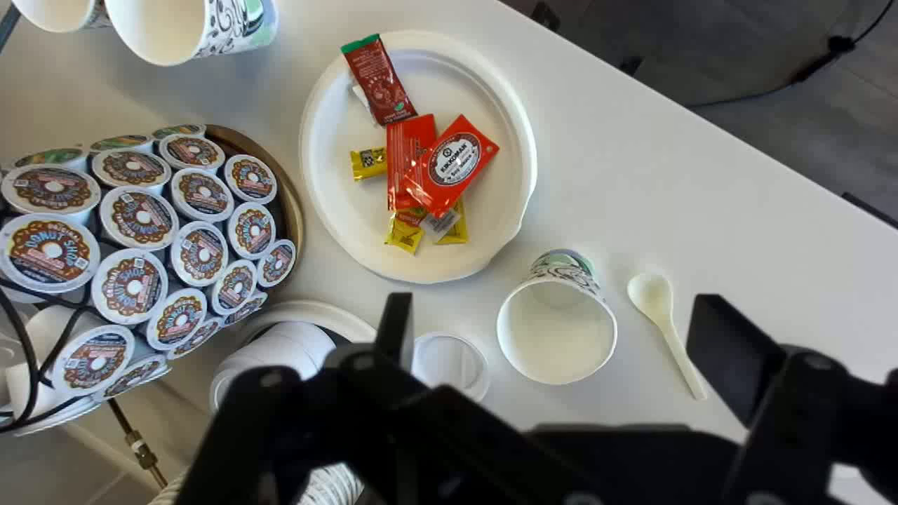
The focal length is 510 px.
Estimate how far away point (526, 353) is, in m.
0.42
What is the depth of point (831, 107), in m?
1.12
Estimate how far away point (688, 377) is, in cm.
48.0
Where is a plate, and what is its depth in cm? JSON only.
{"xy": [453, 83], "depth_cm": 44.7}
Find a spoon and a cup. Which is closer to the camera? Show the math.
Spoon: pixel (647, 286), depth ≈ 46.0 cm
Cup: pixel (172, 30), depth ≈ 39.6 cm
Compare the depths: 39.6 < 46.0
Closer: cup
